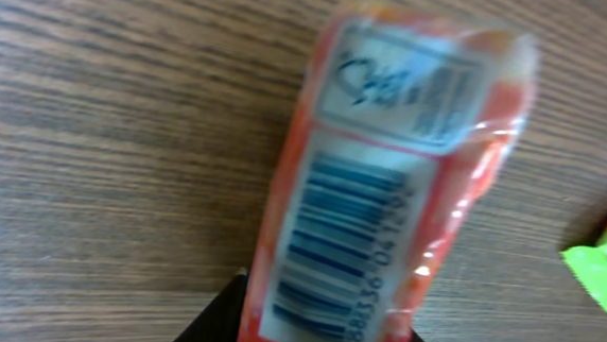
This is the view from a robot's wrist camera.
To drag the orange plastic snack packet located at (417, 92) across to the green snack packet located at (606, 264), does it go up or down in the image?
Down
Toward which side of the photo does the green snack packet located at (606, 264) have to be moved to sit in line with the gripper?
Left
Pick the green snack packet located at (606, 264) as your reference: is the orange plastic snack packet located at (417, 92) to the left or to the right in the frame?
Left
